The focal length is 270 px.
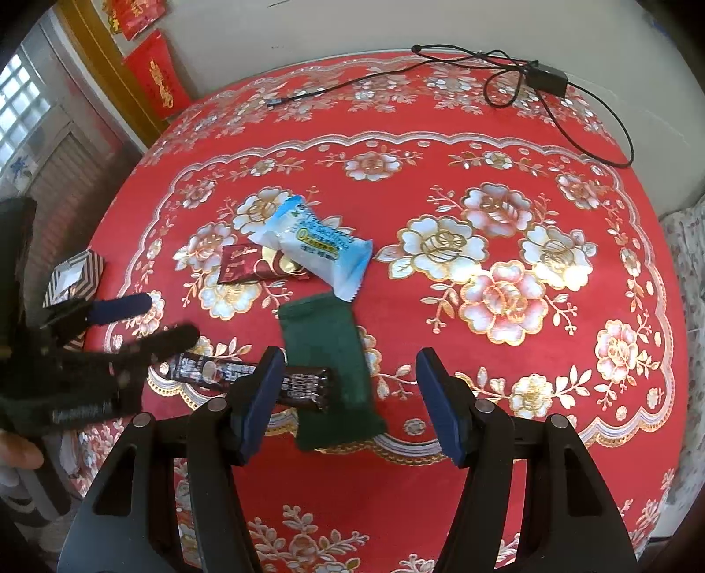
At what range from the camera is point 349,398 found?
14.1 centimetres

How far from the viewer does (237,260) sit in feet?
0.656

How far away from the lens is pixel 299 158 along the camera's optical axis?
24.8 centimetres

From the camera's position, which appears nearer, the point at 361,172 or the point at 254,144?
the point at 361,172

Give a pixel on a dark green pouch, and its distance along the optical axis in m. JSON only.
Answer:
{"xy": [331, 366], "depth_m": 0.150}

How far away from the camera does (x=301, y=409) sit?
0.485ft

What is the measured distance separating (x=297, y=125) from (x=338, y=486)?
13.74 inches

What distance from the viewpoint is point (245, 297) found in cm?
19.2

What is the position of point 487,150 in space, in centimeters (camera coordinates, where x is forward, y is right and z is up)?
(20.5, 12.8, 12.8)

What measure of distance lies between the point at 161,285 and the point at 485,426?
275mm

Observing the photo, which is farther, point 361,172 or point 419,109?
point 419,109

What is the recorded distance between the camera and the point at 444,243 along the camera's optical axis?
0.176 m

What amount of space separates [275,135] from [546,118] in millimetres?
334

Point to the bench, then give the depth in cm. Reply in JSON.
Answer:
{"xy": [441, 485], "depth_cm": 11.7}

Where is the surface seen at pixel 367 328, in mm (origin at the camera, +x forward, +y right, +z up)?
(164, 11, -24)

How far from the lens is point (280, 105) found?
317 millimetres

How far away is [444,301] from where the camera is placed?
0.528 ft

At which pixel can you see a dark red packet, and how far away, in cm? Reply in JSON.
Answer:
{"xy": [247, 265], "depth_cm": 19.3}

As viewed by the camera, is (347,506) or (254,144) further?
(254,144)

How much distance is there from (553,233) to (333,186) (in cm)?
18.4
